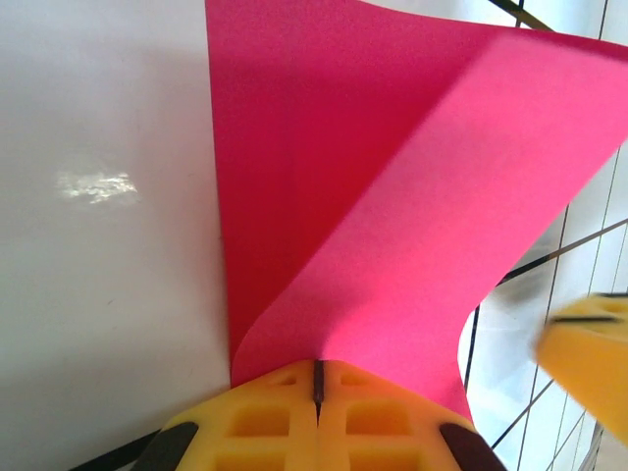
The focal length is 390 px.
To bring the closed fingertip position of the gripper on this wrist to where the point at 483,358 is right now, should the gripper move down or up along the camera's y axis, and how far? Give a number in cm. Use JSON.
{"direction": "down", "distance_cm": 2.0}

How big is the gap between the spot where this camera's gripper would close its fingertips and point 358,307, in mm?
20

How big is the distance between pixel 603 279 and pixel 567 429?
0.141m

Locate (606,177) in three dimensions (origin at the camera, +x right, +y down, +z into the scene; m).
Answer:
(0.201, -0.041, 0.262)

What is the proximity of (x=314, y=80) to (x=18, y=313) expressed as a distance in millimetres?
60

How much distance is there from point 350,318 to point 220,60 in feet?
0.205

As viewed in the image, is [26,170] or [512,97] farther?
[512,97]

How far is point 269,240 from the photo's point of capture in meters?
0.074

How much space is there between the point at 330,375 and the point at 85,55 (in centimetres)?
7.0

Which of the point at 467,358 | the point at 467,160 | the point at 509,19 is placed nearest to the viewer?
the point at 467,160

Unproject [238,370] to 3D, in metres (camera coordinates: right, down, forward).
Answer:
(-0.015, 0.027, 0.079)

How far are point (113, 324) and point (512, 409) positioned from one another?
23.1cm

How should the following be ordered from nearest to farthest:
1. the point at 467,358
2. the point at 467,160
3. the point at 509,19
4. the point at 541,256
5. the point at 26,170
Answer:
1. the point at 26,170
2. the point at 467,160
3. the point at 509,19
4. the point at 467,358
5. the point at 541,256

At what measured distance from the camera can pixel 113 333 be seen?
61mm

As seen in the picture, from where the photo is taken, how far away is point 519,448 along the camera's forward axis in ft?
0.812

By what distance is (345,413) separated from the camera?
6.9 cm

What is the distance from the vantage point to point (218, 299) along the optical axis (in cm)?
7.3

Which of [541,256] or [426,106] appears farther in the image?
[541,256]

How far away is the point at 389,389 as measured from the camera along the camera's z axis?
75 mm

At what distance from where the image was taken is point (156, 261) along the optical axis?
0.208 ft

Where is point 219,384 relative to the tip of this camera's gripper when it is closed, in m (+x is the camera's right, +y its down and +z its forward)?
(-0.020, -0.005, -0.017)

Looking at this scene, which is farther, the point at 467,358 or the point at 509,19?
the point at 467,358

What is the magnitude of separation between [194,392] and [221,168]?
0.140 ft

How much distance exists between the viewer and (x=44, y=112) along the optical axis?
0.050 metres

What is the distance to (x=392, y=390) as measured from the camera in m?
0.074

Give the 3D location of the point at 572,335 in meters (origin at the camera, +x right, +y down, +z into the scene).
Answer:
(0.083, 0.031, 0.123)

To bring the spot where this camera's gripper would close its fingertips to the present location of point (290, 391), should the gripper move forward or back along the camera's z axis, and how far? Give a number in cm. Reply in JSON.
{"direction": "back", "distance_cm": 1.9}
